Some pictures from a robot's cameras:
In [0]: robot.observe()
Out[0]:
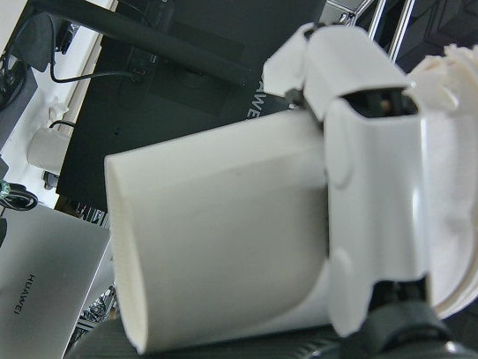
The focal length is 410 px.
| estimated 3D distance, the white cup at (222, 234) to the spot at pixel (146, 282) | 2.0 centimeters |
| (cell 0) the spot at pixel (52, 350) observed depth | 67.4 centimeters |
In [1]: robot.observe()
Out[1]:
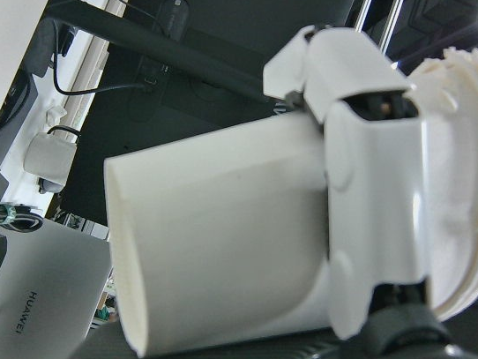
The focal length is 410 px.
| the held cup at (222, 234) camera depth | 9.1 centimeters |
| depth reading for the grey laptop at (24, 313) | 67.1 centimeters |
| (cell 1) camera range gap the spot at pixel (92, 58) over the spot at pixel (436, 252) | 73.0 centimeters |
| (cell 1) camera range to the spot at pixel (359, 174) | 7.9 centimeters |
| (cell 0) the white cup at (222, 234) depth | 9.1 centimeters |
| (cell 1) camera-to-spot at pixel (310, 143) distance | 9.5 centimeters |
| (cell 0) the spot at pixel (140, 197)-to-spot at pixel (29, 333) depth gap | 60.0 centimeters |
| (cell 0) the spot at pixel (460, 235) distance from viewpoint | 10.9 centimeters |
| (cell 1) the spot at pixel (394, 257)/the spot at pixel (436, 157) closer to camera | the spot at pixel (394, 257) |
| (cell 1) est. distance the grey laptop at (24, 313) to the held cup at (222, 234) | 71.4 centimeters |
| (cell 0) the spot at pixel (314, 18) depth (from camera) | 65.1 centimeters |
